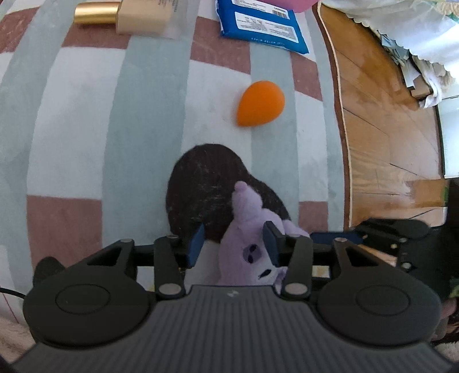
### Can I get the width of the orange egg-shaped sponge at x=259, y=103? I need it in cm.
4.1 cm

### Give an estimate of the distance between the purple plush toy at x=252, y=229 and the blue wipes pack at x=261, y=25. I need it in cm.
21.7 cm

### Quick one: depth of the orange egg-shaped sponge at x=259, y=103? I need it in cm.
17.0 cm

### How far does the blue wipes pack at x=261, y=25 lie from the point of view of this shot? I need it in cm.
20.0 cm

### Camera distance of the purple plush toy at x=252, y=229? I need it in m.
0.143 m

